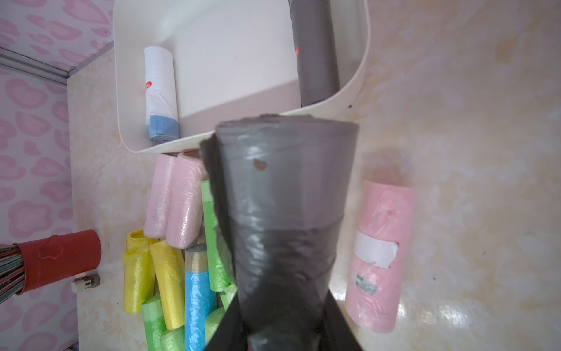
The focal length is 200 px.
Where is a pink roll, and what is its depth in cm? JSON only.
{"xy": [388, 201], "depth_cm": 17.8}
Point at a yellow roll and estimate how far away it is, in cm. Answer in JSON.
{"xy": [168, 257], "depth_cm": 31.5}
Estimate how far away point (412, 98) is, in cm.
21.5
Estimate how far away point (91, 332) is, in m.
0.490
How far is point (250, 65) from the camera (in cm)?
29.6
